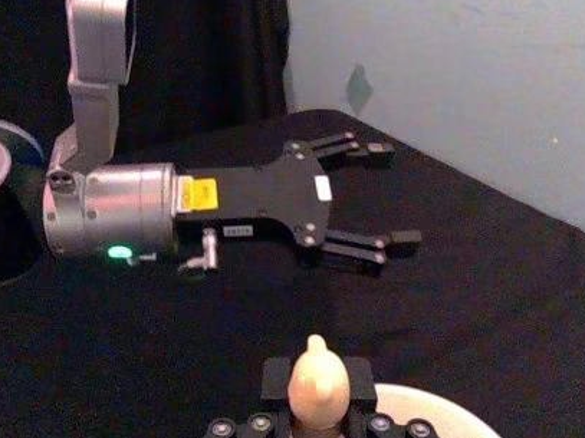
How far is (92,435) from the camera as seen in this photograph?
14.52 inches

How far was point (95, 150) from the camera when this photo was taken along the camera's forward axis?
296mm

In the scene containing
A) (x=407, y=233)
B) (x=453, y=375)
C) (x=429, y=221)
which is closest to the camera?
(x=407, y=233)

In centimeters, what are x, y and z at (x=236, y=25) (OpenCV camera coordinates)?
(-9.3, -32.1, 92.1)

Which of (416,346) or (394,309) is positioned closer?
(416,346)

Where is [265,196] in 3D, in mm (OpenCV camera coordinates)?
(-17, -14, 352)

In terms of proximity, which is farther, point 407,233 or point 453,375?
point 453,375

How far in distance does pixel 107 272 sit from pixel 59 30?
48.6 cm

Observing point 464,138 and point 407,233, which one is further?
point 464,138

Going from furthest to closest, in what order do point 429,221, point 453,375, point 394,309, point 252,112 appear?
point 252,112 > point 429,221 > point 394,309 > point 453,375

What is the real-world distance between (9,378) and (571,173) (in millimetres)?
507

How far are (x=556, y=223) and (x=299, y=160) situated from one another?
30.1 cm

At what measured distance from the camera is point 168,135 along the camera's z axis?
3.238ft

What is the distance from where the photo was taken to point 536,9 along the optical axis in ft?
1.66

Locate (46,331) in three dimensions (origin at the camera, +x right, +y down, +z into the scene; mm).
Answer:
(-200, 91, 462)

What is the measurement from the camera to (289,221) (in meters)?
0.34

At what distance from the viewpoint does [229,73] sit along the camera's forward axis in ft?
3.21

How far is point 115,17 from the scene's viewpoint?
0.23m

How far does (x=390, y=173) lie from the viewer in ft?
2.18

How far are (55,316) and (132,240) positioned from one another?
0.19 m

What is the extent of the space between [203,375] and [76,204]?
0.16m

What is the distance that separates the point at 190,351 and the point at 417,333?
0.17 meters

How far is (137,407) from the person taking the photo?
15.30 inches
